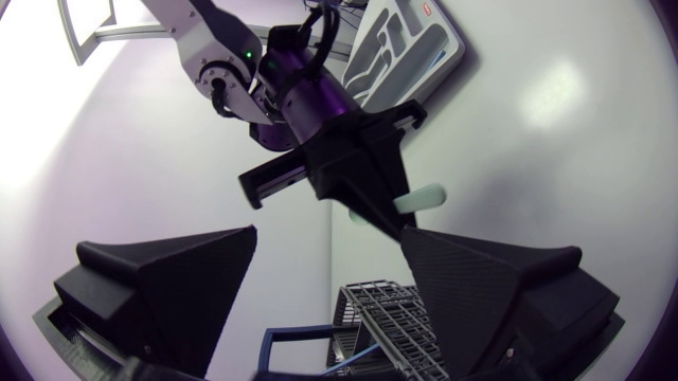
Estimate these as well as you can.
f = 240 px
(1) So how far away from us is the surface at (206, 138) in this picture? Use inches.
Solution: Close to 30.5 inches.
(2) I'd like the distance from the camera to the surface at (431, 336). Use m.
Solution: Looks like 0.159 meters.
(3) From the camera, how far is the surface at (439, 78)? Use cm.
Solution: Looks like 29.2 centimeters.
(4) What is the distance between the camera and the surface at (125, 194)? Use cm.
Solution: Maybe 60.0 centimeters.
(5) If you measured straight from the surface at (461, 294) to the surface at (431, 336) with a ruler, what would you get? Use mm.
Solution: About 153 millimeters, straight-line.
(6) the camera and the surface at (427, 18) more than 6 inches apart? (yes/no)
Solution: yes
